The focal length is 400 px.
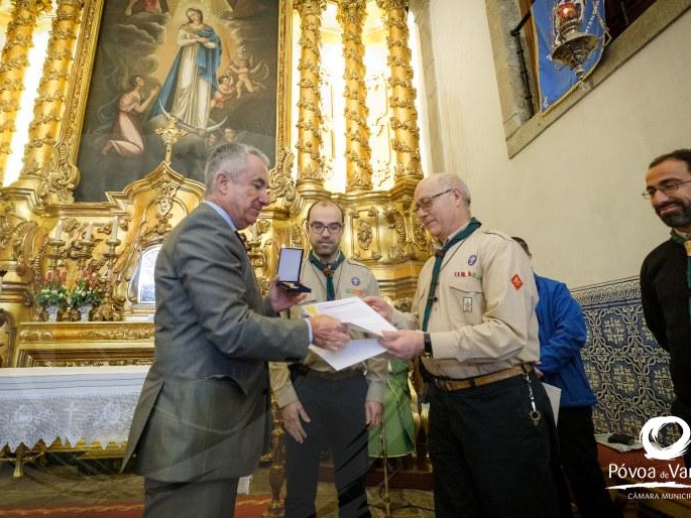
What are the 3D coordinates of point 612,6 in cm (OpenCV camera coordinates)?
(223, -211, 338)

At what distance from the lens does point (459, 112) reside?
5236mm

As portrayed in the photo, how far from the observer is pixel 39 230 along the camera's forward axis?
5.24 metres

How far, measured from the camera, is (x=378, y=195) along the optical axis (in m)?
5.64

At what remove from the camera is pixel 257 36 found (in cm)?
664

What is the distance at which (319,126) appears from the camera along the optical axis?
6.17m

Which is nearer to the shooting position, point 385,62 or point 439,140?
point 439,140

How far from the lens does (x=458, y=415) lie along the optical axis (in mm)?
1572

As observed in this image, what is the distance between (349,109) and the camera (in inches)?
243

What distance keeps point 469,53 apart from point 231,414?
17.3 ft

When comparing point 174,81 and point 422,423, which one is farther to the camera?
point 174,81

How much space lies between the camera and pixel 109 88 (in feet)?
20.0

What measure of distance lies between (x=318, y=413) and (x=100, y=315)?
12.6 ft

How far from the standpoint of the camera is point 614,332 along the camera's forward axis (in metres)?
2.74

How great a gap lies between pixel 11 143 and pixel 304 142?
4.20 metres

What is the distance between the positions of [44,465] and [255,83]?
18.3 ft

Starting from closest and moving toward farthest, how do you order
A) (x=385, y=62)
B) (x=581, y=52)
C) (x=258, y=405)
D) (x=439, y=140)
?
(x=258, y=405), (x=581, y=52), (x=439, y=140), (x=385, y=62)

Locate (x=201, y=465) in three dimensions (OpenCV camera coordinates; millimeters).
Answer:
(-434, 621, 1210)

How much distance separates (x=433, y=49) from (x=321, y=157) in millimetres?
2402

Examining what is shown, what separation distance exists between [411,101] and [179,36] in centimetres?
390

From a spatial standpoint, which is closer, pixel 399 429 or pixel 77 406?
pixel 77 406

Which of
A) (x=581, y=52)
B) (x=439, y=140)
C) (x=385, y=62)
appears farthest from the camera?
(x=385, y=62)

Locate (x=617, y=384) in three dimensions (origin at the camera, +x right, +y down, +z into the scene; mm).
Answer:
(1813, 836, 2695)
